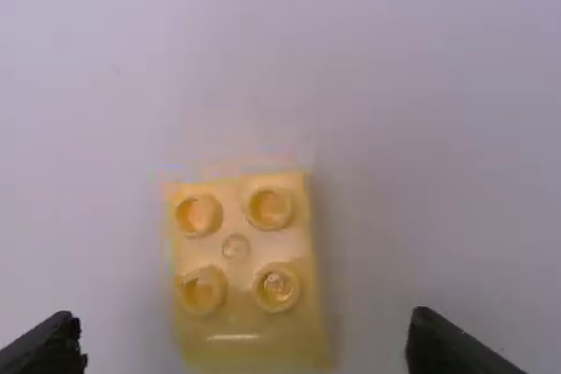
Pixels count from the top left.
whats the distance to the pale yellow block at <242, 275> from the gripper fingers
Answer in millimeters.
13 mm
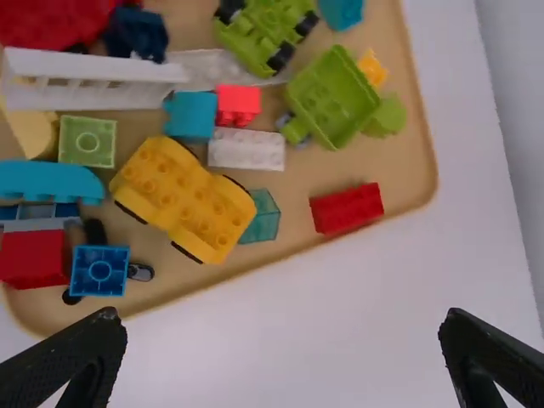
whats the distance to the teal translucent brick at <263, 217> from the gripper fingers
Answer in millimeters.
168 mm
